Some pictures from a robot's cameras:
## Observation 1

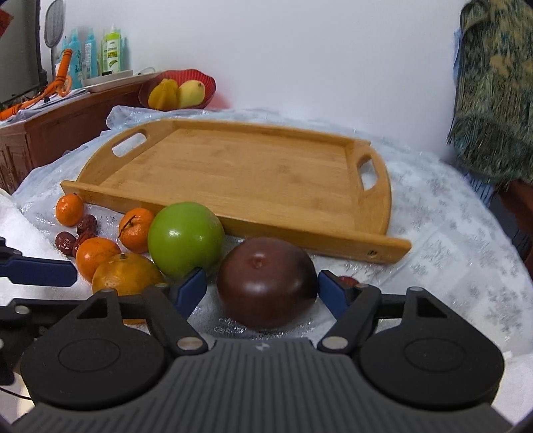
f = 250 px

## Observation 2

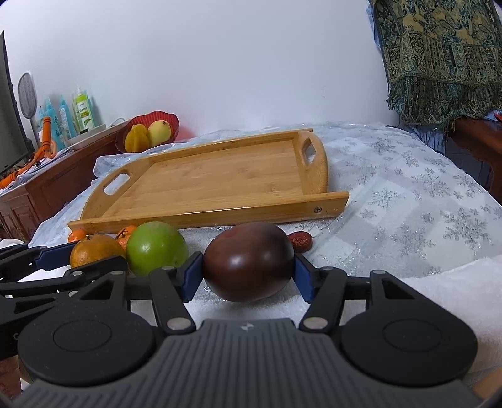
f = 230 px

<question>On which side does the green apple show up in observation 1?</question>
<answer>Left.</answer>
